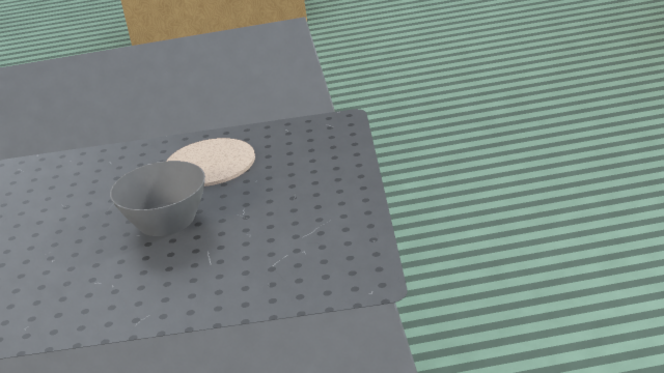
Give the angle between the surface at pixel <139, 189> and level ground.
About 66°
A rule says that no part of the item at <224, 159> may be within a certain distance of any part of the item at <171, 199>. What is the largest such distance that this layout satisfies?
About 3.2 cm
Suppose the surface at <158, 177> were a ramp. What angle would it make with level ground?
About 67°
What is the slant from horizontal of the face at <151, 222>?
About 66°
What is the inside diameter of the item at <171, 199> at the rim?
About 9.4 cm
